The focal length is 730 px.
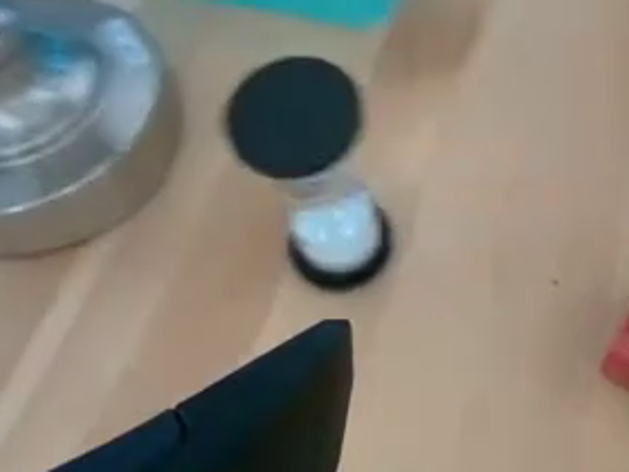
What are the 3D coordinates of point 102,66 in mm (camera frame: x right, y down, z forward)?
(-95, -78, 358)

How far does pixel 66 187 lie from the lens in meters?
0.336

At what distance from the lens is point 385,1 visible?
0.382 meters

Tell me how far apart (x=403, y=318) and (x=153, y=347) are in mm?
107

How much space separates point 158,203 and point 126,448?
0.981 feet

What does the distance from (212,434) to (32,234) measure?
0.299 m

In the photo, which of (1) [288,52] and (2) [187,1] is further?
(2) [187,1]

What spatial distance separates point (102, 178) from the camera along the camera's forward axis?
0.341 meters

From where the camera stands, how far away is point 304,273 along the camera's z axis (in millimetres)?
327

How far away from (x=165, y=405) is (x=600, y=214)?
205mm

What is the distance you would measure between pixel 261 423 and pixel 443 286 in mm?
246

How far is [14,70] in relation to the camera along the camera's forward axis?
13.05 inches

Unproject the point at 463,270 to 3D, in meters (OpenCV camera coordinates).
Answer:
(0.066, 0.015, 0.315)

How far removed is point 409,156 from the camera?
0.348 m

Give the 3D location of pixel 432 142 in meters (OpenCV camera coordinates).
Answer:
(0.058, -0.045, 0.349)

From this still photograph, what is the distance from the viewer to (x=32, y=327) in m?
0.345

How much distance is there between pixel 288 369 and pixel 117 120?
279mm

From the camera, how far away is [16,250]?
1.173 ft

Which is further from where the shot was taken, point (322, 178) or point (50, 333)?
point (50, 333)

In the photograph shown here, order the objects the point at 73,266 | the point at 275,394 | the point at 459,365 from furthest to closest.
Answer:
the point at 73,266 → the point at 459,365 → the point at 275,394

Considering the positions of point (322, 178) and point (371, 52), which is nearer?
point (322, 178)

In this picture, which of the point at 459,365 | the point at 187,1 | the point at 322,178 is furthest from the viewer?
the point at 187,1

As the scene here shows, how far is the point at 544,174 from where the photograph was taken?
32.9 cm
